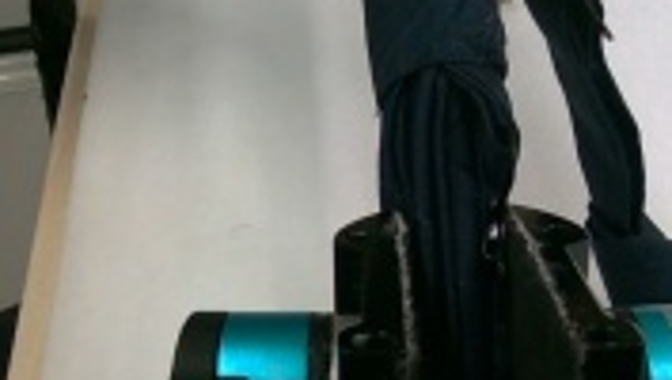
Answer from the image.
Range to point [233, 47] (millimeters)? No need to be exact.
338 millimeters.

Which of the two, point [487, 351] or point [176, 233], is further from the camera?
Point [176, 233].

What's the as-the-crow-flies distance from point [233, 47] to point [438, 298] (millimeters)? No need to be exact.
256 millimeters.

